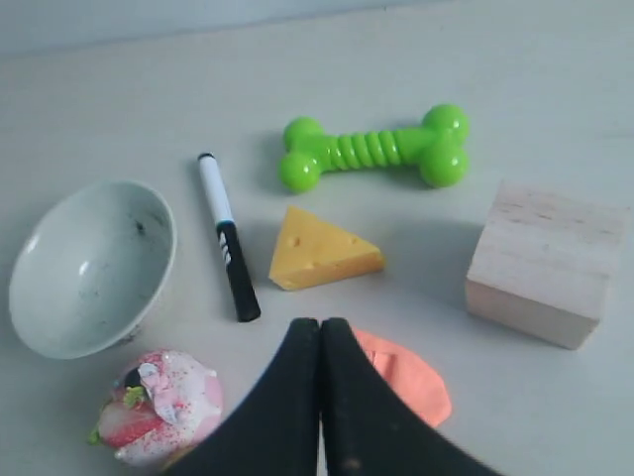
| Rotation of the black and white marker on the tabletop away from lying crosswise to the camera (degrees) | 71 |
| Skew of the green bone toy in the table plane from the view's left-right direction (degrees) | 7 |
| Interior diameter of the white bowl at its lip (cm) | 12 |
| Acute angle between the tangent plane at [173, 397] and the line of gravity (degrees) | 54 |
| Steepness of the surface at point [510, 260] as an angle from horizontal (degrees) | 1 |
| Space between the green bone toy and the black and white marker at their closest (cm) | 5 |
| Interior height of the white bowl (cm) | 5 |
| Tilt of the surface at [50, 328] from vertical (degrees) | 21 |
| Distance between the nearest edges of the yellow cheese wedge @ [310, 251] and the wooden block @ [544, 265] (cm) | 6 |
